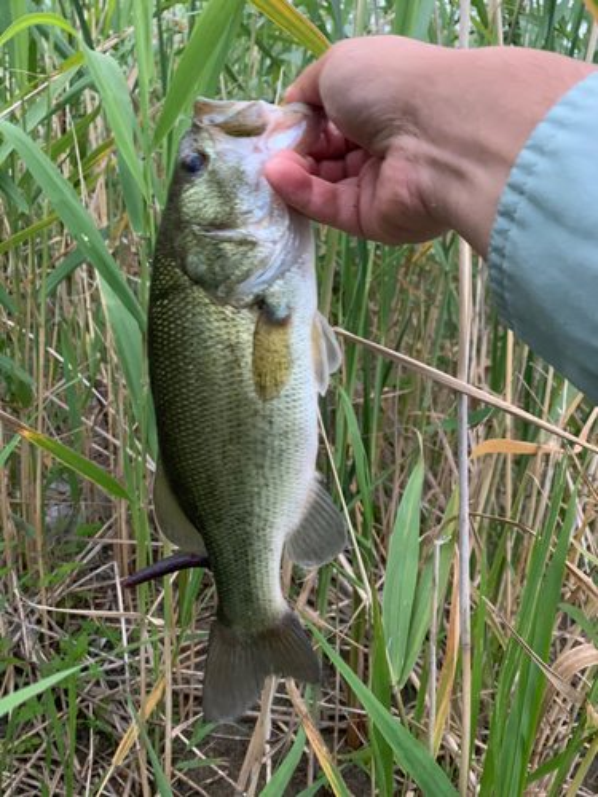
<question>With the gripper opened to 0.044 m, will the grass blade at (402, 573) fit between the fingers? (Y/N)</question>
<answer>Y</answer>
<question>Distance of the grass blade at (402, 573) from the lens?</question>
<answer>approximately 0.685 m</answer>
